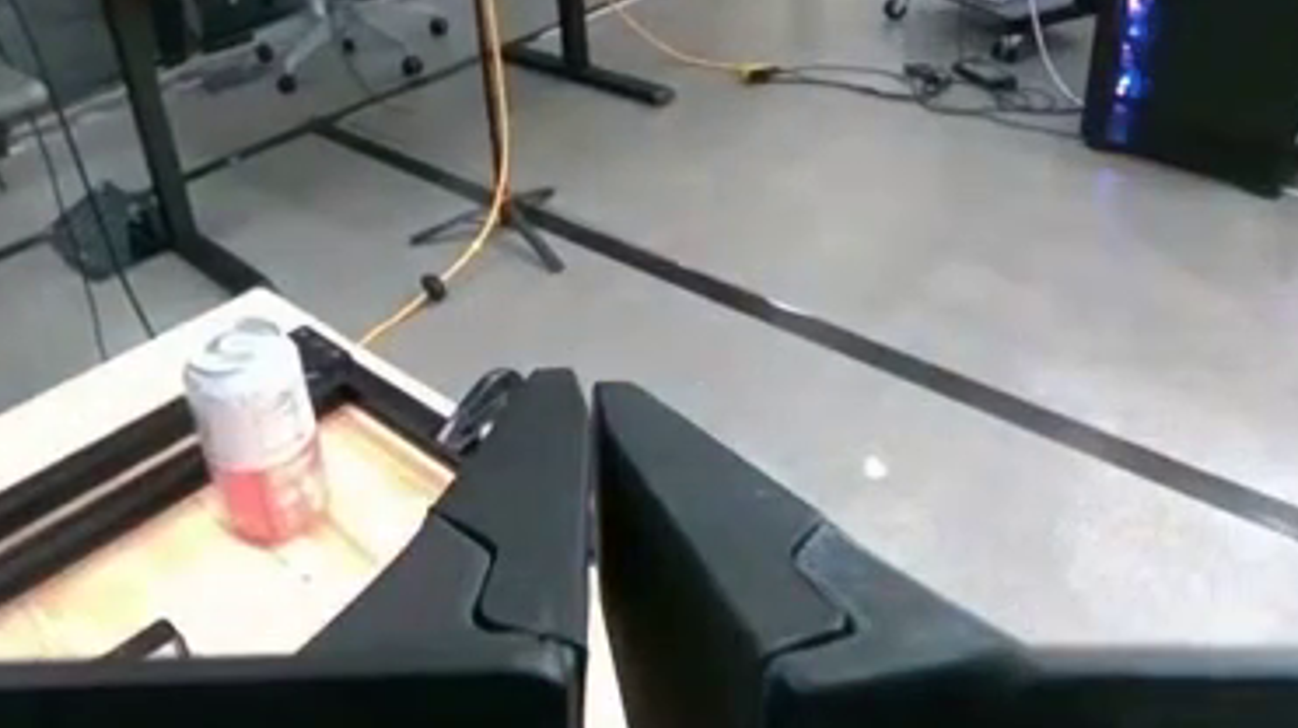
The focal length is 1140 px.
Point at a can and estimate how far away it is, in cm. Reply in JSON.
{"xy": [246, 393], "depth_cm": 61.4}
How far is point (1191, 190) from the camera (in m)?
2.63
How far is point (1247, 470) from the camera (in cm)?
181.0
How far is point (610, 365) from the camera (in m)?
2.25
